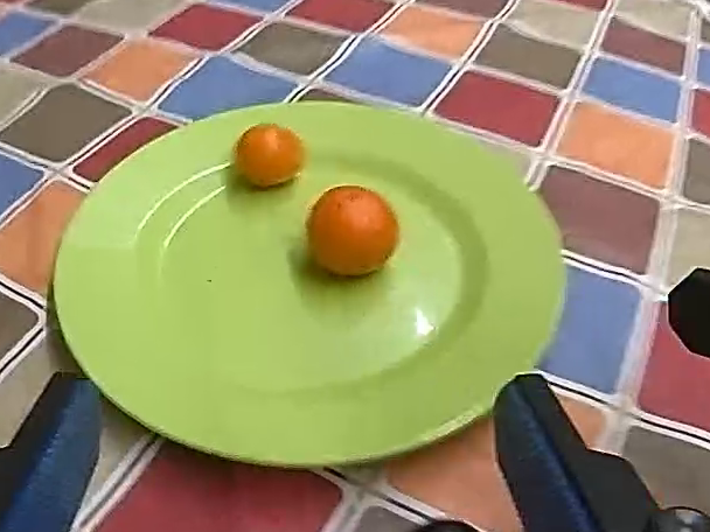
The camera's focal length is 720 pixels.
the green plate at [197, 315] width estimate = 0.212 m.
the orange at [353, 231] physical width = 0.038 m.
